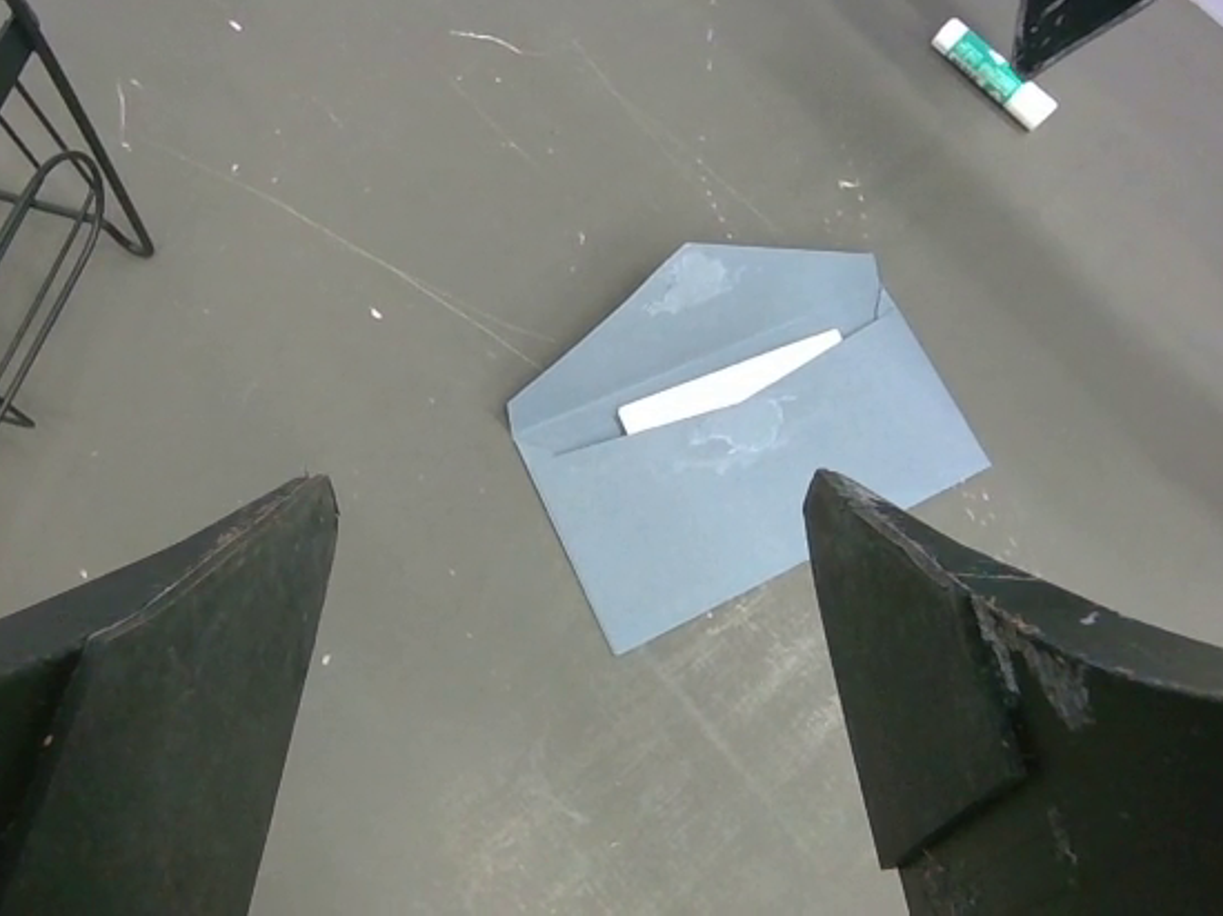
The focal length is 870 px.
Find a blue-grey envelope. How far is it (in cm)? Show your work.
Location: (674, 516)
Edges: (655, 273), (802, 560)
Apparent size = sqrt((802 - 655)**2 + (560 - 273)**2) = 322 px
Physical size ~ 15.3 cm
Depth = focal length * physical size / apparent size = 870 * 15.3 / 322 = 41.3 cm
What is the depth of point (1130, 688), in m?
0.063
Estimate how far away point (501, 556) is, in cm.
38.9
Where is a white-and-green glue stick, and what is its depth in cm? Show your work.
Location: (966, 50)
Edges: (943, 29), (1045, 119)
Apparent size = sqrt((1045 - 943)**2 + (119 - 29)**2) = 136 px
Physical size ~ 8.1 cm
Depth = focal length * physical size / apparent size = 870 * 8.1 / 136 = 51.8 cm
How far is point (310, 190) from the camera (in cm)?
43.9
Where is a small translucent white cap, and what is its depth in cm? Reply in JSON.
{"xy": [1030, 105], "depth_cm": 51.5}
